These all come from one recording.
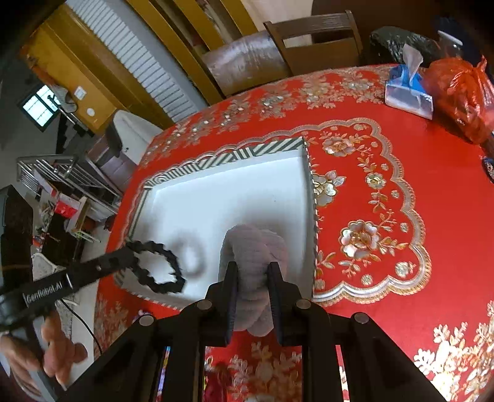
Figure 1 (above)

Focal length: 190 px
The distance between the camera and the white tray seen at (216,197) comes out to 29.7 cm.
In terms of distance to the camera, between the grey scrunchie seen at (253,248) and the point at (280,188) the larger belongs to the point at (280,188).
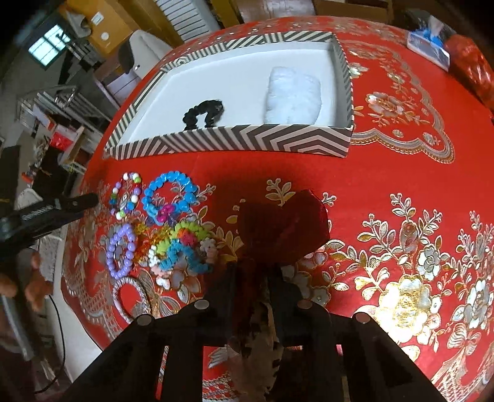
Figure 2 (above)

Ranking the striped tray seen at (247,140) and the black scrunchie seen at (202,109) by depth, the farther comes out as the black scrunchie.
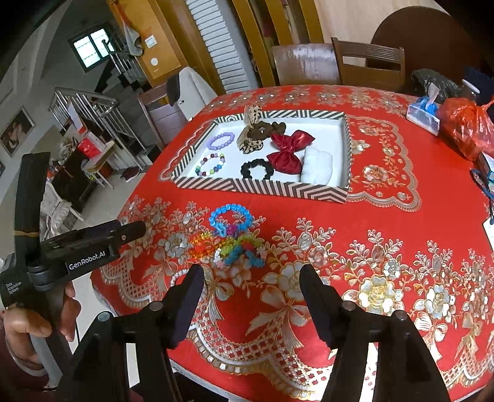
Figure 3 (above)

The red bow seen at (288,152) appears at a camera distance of 32.3 cm.
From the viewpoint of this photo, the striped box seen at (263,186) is 28.8 cm away.
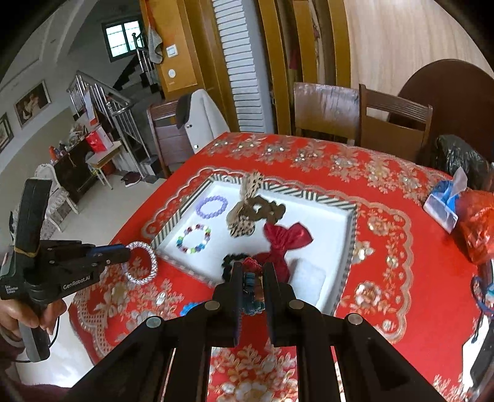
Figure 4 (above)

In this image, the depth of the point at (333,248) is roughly 30.2 cm.
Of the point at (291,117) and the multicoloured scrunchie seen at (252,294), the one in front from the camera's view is the multicoloured scrunchie seen at (252,294).
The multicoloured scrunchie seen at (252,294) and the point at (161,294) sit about 25.3 cm from each other.
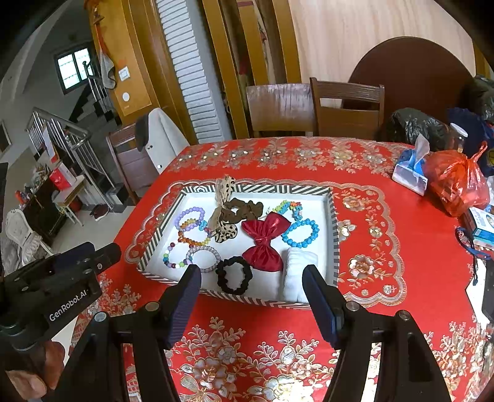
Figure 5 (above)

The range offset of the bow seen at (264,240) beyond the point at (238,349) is 9.2 cm.
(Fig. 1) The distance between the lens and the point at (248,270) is 11.5 cm.
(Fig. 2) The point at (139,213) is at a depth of 19.6 cm.
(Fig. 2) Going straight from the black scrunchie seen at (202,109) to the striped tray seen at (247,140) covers 10.3 cm.
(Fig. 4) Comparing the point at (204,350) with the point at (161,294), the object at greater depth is the point at (161,294).
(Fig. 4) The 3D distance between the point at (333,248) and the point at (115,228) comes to 200.5 cm.
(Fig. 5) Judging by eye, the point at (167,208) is 45.5 cm from the camera.
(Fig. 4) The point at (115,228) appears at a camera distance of 160.9 cm.
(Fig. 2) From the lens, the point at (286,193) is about 14.8 cm away.
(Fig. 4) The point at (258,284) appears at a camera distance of 11.4 cm.
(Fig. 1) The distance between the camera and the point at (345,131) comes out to 25.7 cm.
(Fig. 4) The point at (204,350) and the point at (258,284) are 6.7 cm apart.
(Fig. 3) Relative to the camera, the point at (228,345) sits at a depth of 19.9 cm.
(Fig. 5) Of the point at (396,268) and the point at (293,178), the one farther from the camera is the point at (293,178).
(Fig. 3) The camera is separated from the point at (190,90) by 82.0 cm.
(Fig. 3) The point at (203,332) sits 21.4 cm from the camera.
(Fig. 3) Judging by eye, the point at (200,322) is 22.3 cm from the camera.
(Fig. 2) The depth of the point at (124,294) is 17.2 cm.
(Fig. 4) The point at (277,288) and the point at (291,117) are 112.4 cm apart.
